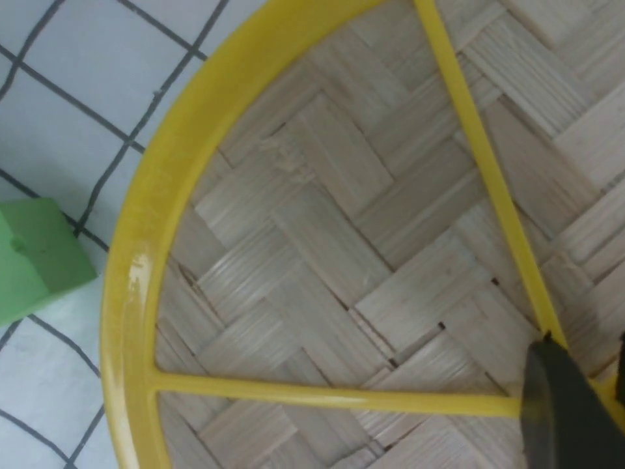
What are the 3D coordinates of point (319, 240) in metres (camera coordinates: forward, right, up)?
(0.153, 0.002, -0.001)

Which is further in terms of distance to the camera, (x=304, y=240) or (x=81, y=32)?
(x=81, y=32)

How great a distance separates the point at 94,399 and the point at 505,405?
0.17 meters

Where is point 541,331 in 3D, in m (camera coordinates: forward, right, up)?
(0.138, 0.055, -0.023)

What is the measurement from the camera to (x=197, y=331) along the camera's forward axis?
159 millimetres

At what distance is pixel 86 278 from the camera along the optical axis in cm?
23.0

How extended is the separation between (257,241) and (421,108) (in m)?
0.05

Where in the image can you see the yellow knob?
[609,397]

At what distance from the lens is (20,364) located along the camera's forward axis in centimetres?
24.3

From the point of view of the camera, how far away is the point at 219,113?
0.15 metres

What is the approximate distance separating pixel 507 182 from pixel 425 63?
3.6 cm

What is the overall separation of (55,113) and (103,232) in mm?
49

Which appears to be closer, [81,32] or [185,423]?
[185,423]

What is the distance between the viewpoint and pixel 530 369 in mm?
110

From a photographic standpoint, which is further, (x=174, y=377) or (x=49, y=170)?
(x=49, y=170)

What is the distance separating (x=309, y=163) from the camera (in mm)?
152

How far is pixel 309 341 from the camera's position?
154 mm

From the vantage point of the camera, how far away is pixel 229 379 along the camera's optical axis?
0.518ft
